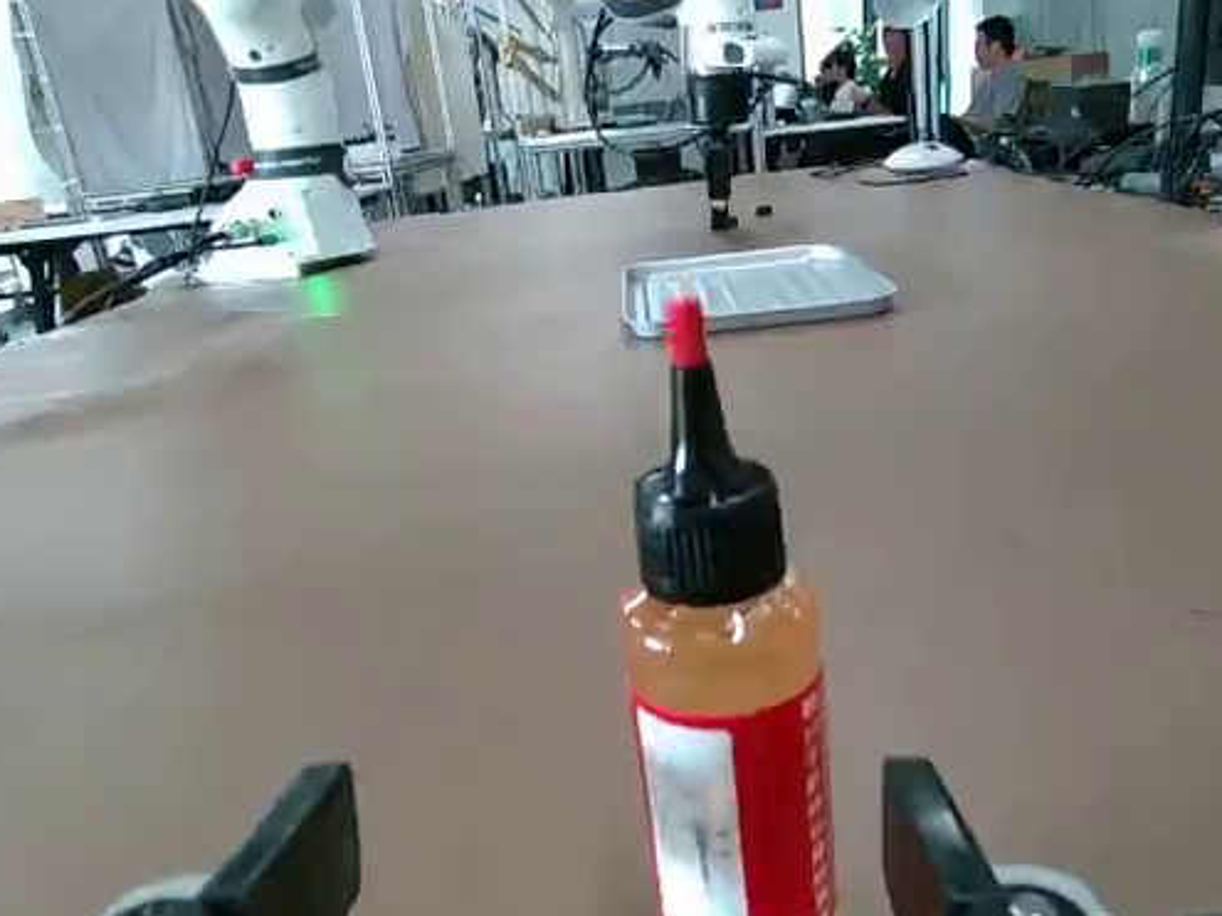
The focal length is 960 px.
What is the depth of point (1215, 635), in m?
0.269
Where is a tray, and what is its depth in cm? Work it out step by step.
Position in the image: (756, 287)
Opposite edges: (621, 304), (881, 275)
Apparent span = √((881 − 621)² + (304 − 275)²) = 262 px
True span ≈ 20.4 cm
Depth = focal length × true span / apparent span = 960 × 20.4 / 262 = 74.7 cm
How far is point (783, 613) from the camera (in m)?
0.144
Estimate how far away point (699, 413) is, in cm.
13.7
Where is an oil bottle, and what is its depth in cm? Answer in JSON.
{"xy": [727, 727], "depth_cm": 14.0}
